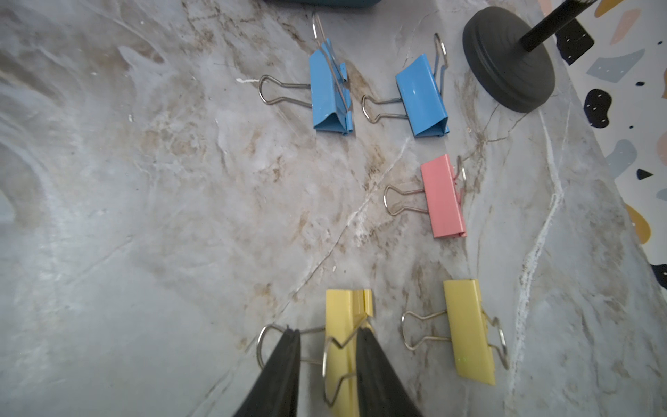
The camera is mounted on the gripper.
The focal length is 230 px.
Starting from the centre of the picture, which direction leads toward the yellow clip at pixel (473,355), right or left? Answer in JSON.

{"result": "right"}

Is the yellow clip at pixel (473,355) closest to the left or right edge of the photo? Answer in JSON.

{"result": "right"}

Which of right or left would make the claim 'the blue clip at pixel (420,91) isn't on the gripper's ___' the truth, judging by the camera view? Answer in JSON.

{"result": "left"}

